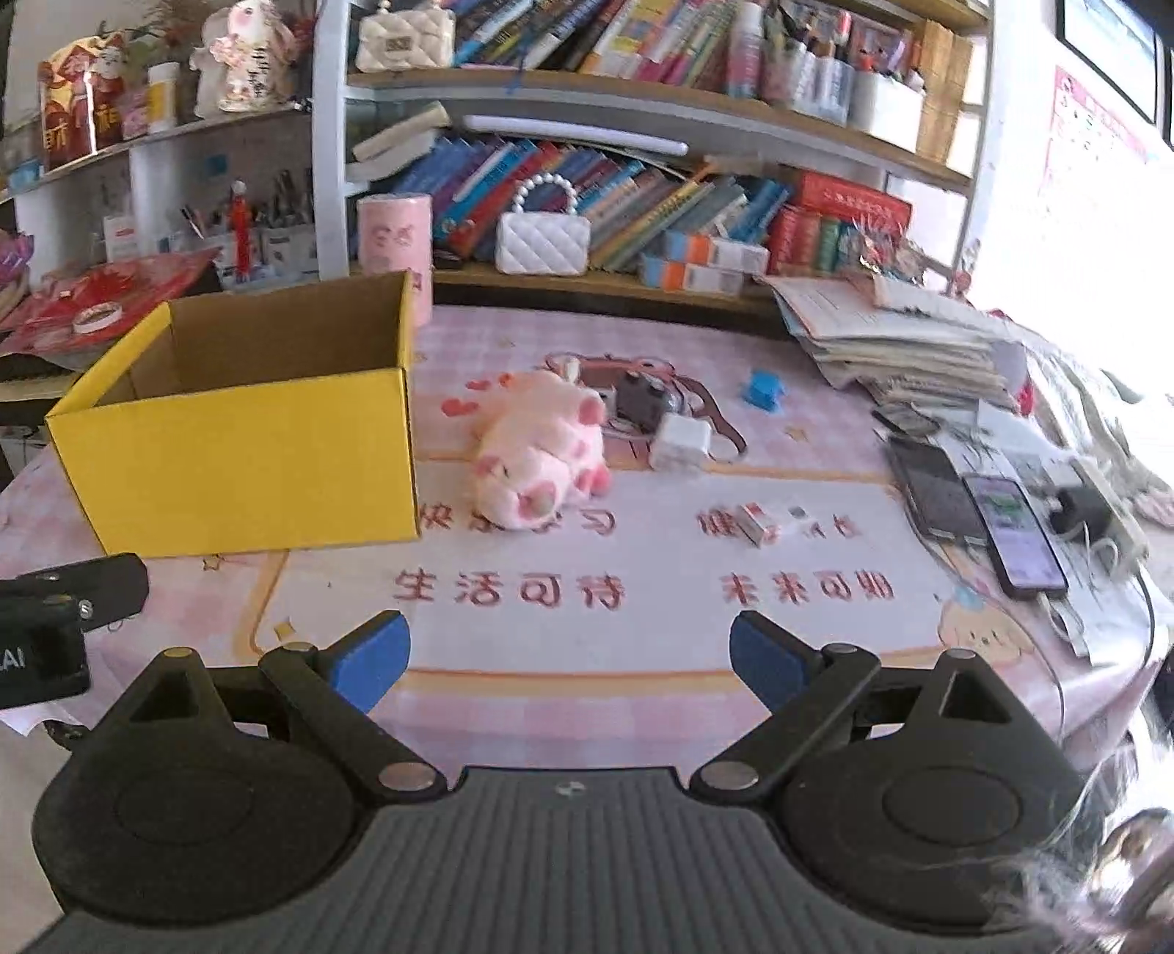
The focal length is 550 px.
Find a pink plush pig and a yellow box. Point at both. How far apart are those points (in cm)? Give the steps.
Pink plush pig: at (540, 459), depth ≈ 34.0 cm
Yellow box: at (242, 422), depth ≈ 26.3 cm
Gap across the image ≈ 16.3 cm
Depth gap = 34.0 − 26.3 = 7.7 cm
Total distance = √(gap across the image² + depth gap²) = √(16.3² + 7.7²) = 18.0 cm
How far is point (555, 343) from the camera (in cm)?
63.1
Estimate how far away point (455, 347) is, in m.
0.600
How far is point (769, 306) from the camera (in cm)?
74.0
